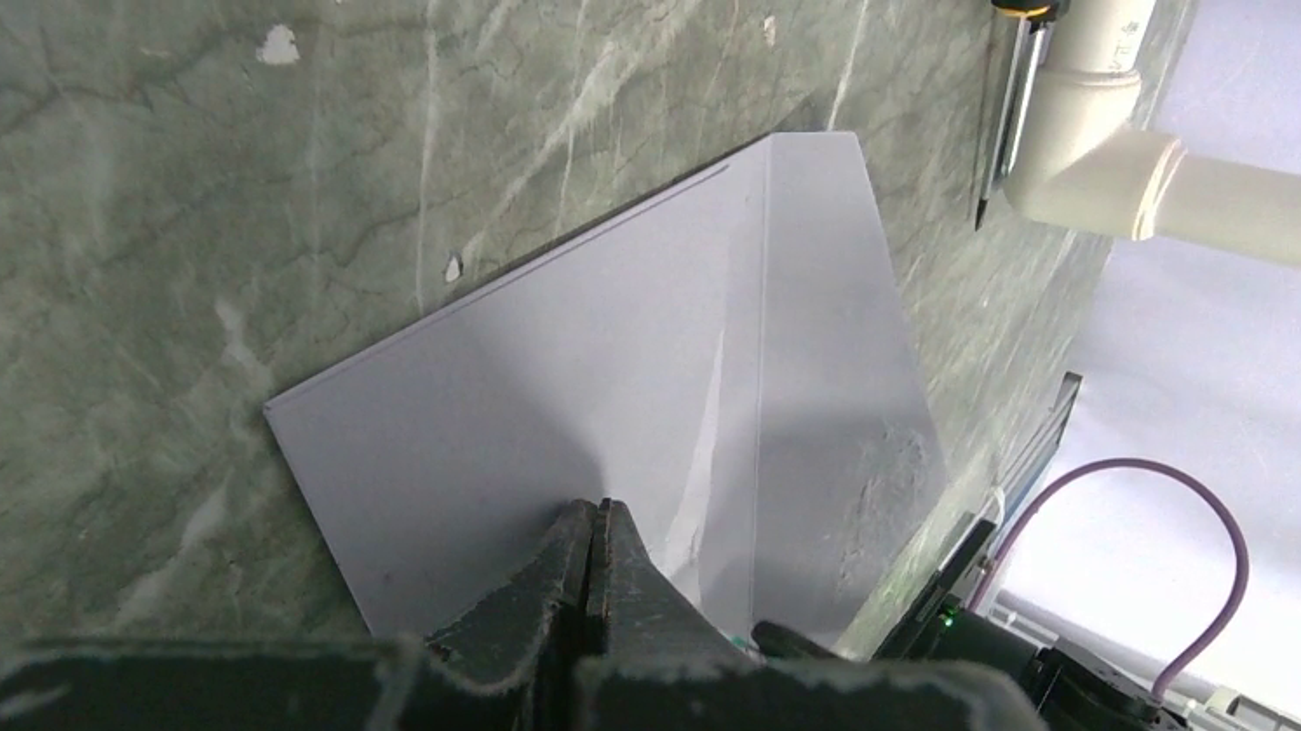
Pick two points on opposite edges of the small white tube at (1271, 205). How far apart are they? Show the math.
True size ~ 2.4 cm
Edges: (1259, 258), (1279, 173)
Apparent size = sqrt((1279 - 1259)**2 + (258 - 173)**2) = 87 px
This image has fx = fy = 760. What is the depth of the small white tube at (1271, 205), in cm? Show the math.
Depth = focal length * true size / apparent size = 760 * 2.4 / 87 = 21.0 cm
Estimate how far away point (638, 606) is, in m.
0.09
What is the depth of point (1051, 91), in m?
0.24
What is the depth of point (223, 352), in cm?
8.7
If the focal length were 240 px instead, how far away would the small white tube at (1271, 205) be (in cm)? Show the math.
Depth = focal length * true size / apparent size = 240 * 2.4 / 87 = 6.6 cm
